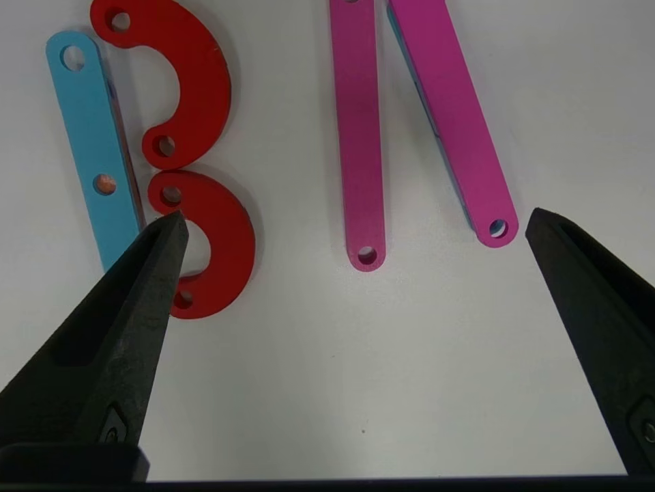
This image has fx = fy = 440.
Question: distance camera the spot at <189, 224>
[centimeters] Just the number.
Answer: 20.7

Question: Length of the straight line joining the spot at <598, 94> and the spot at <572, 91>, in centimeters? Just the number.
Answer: 1.3

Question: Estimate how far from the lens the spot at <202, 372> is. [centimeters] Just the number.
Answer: 23.3

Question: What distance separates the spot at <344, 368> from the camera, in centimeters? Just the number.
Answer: 23.7

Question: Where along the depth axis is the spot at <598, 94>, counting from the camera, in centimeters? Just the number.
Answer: 20.1

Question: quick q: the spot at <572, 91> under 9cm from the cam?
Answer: no

